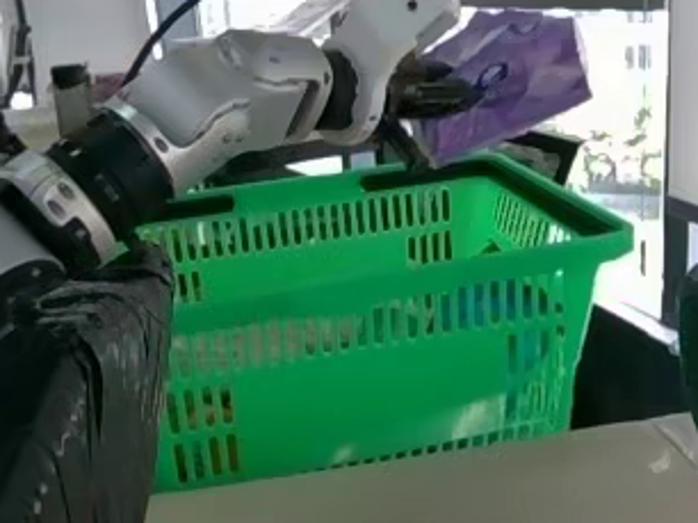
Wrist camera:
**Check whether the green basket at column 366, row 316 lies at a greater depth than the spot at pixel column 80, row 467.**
yes

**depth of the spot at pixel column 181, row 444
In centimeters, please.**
It's about 60.9 cm away.

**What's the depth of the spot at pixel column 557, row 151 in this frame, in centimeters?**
Roughly 113.7 cm.

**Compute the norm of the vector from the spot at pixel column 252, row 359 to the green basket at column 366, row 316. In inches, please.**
Straight line: 3.1 in.

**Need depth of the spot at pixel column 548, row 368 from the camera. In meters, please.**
About 0.650 m from the camera.

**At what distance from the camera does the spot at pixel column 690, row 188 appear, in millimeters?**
The spot at pixel column 690, row 188 sits about 1163 mm away.

